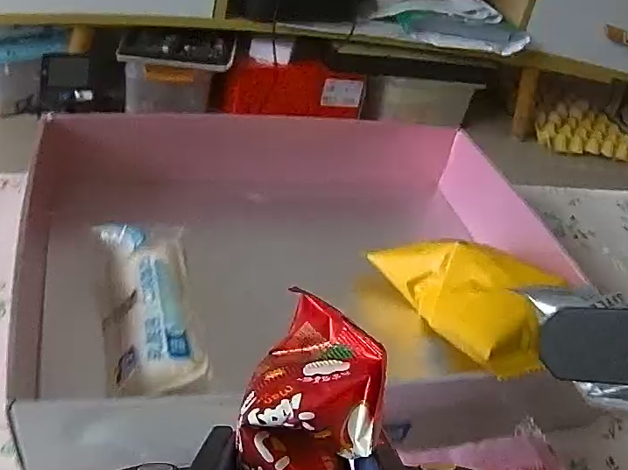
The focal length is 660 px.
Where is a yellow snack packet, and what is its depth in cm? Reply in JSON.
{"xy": [463, 289], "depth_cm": 27.0}
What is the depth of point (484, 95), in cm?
132.4
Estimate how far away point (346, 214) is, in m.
0.371
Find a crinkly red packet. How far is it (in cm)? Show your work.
Location: (312, 403)
Edge pixels: (238, 422), (377, 433)
Size in the image = sqrt((377 - 238)**2 + (433 - 422)**2) = 139 px
Real size ~ 2.8 cm
Depth = focal length * real size / size in the image = 660 * 2.8 / 139 = 13.3 cm
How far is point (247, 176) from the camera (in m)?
0.369
